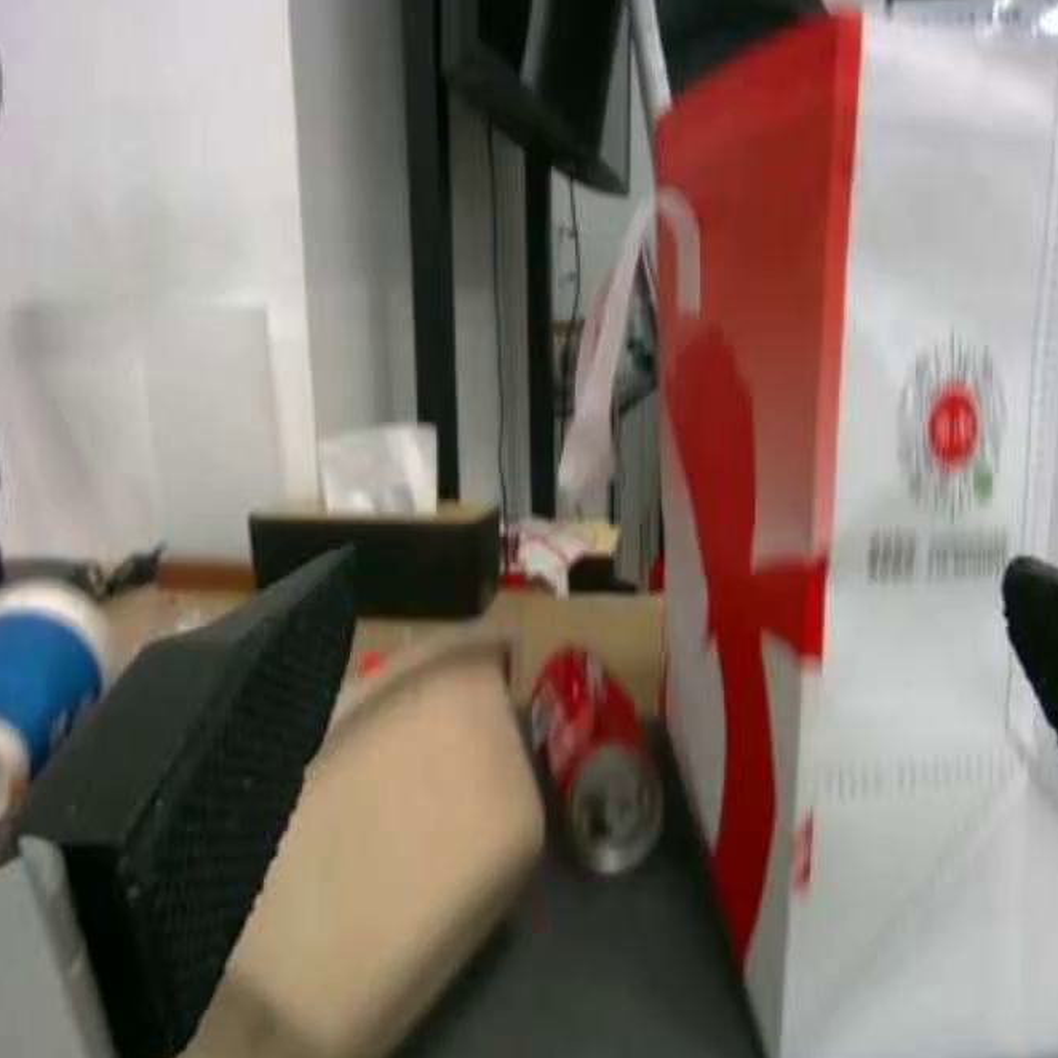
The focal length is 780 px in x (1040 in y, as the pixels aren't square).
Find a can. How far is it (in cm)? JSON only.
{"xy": [601, 763], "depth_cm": 40.7}
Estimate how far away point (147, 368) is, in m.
0.814
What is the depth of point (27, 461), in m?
0.923
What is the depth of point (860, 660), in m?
0.267
